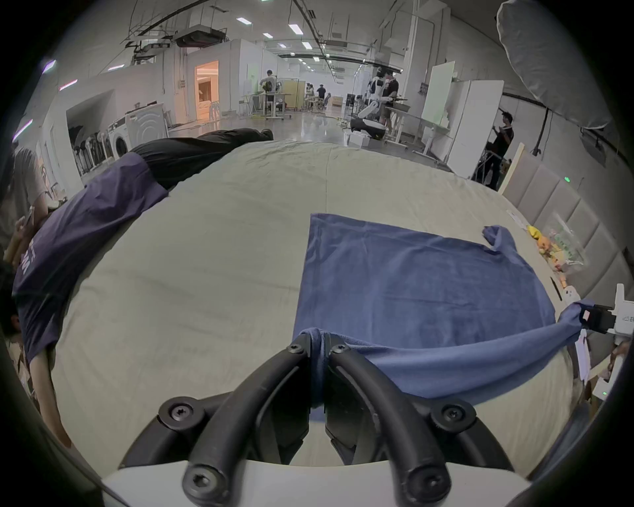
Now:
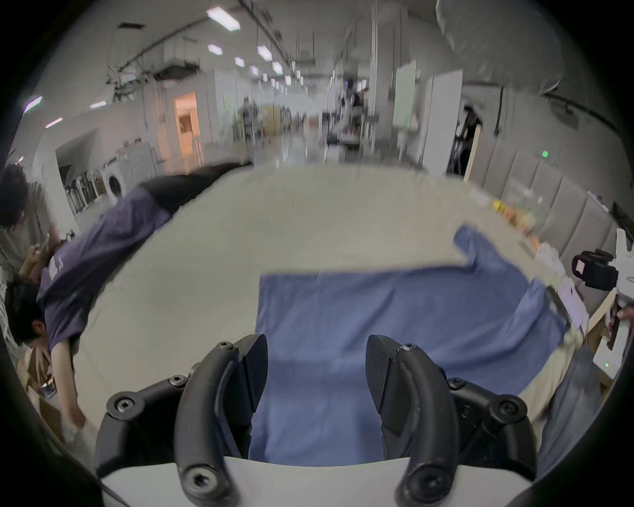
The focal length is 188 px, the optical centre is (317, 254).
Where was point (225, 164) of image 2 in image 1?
[243, 133]
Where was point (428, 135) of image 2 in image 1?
[458, 136]
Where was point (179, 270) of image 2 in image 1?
[160, 277]
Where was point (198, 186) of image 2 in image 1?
[203, 156]
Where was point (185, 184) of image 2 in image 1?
[187, 152]
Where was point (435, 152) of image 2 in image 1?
[461, 154]
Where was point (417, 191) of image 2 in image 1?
[459, 201]
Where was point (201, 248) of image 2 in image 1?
[193, 245]
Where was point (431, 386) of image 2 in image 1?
on the gripper
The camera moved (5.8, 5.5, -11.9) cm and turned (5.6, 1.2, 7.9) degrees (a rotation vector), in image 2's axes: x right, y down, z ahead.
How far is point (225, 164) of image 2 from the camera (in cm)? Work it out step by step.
Match in image 1: (243, 133)
Lens distortion: too large to triangulate
Estimated depth ≈ 86.0 cm
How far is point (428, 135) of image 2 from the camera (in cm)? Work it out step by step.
Match in image 1: (458, 136)
Lens distortion: too large to triangulate
Estimated depth ≈ 266.1 cm
